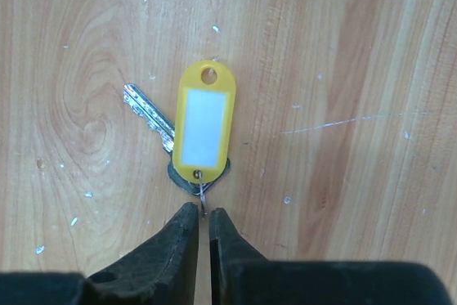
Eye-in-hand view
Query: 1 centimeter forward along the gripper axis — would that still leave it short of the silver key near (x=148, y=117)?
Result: yes
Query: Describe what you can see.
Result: A key with a dark head lies on a scuffed, wood-grained surface, partly hidden under a yellow tag with a pale blank label. A small metal ring is at the lower end of the tag. The dark fingers of my gripper reach in from the bottom, with their tips close to the ring.
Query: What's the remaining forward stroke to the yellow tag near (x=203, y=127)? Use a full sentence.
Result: To be level with the yellow tag near (x=203, y=127), the gripper must still advance 2.0 centimeters.
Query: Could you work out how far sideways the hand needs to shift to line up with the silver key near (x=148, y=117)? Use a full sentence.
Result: The lateral offset of the silver key near (x=148, y=117) from the gripper fingertips is 2.2 centimeters to the left.
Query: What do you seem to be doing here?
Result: I seem to be picking up or putting down something small on a wooden surface.
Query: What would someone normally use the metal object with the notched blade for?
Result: Opening a lock
